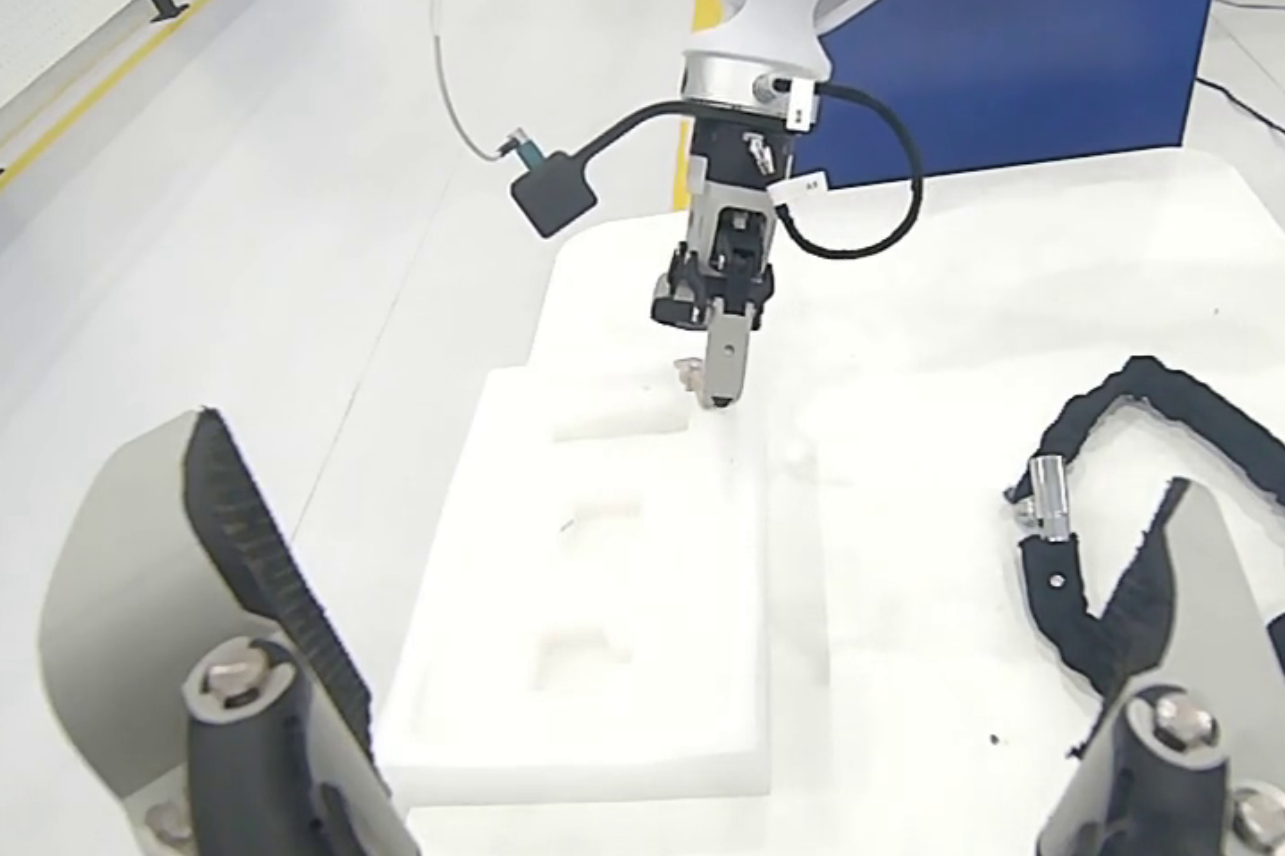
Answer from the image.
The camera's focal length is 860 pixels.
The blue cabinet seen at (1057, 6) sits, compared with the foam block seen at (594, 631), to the right in the photo.
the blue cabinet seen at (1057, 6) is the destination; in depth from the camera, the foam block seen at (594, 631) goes farther
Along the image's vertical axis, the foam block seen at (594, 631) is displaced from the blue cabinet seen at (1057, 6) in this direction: down.
